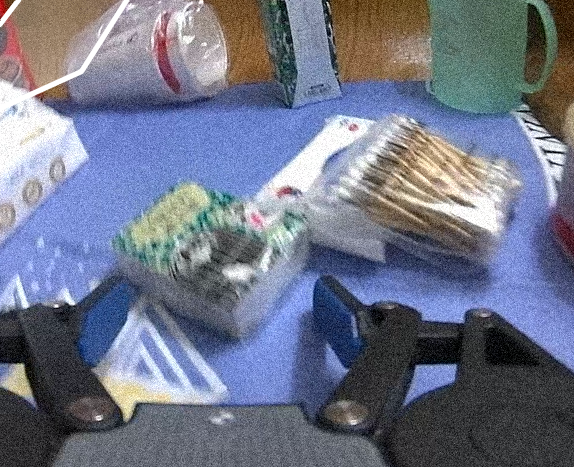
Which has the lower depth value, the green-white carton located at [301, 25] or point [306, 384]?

point [306, 384]

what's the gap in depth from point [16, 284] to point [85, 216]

4.1 cm

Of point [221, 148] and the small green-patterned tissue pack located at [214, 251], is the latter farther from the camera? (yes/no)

no

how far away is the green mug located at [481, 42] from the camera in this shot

25.7 cm

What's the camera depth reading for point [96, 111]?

37.5 cm

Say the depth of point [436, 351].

9.5 cm

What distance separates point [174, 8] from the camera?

32.8 cm

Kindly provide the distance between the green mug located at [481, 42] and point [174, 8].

25.3 cm

